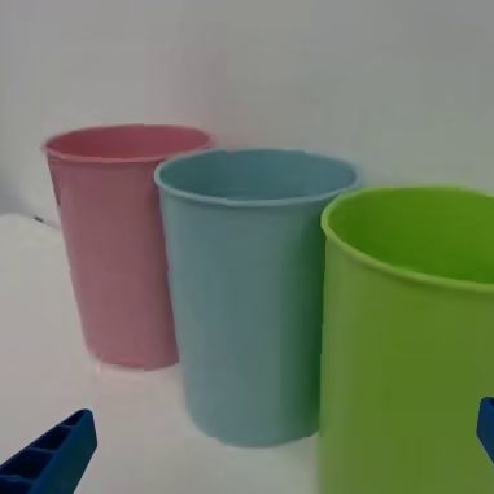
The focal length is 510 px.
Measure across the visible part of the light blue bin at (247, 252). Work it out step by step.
Physical span: about 26.5 cm
Edge pixels: (256, 149), (256, 445)
Apparent span = 445 - 149 = 296 px
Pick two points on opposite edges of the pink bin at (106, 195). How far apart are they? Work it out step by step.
Physical span: about 25.3 cm
Edge pixels: (94, 353), (130, 125)
Apparent span = sqrt((130 - 94)^2 + (353 - 125)^2) = 231 px
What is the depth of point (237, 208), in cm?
33.5
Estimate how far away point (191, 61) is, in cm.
53.5
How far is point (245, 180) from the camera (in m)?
0.48
